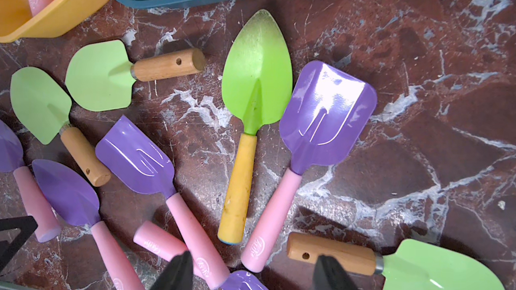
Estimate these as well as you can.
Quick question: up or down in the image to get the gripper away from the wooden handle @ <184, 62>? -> Down
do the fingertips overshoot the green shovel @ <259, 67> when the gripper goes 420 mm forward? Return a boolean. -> True
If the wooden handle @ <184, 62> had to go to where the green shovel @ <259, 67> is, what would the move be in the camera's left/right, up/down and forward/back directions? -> 71 mm to the right, 3 mm down, 10 mm forward
